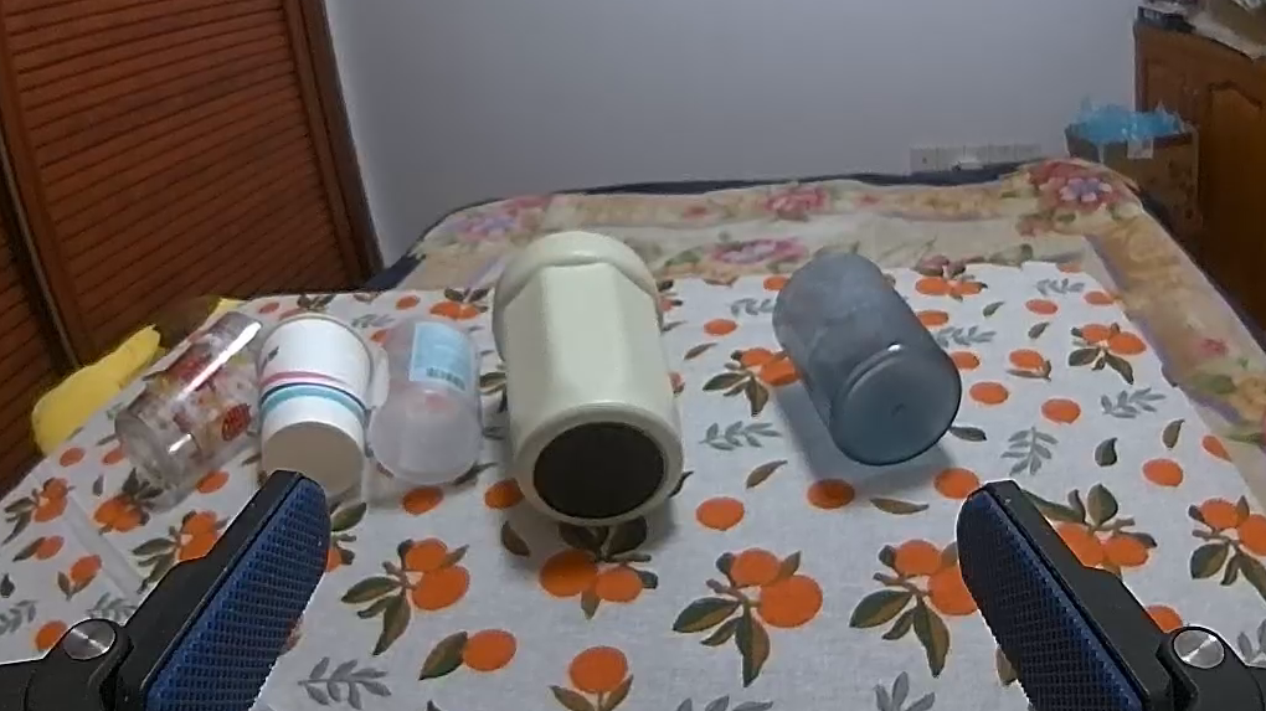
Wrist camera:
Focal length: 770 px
Would a 2 centimeters slot accommodate the translucent blue-grey cup at (866, 359) widthwise?
(A) Yes
(B) No
Answer: B
Compute the depth of the translucent blue-grey cup at (866, 359) in camera coordinates.
(A) 8.4 centimeters
(B) 31.2 centimeters
(C) 60.0 centimeters
(D) 16.2 centimeters
Answer: B
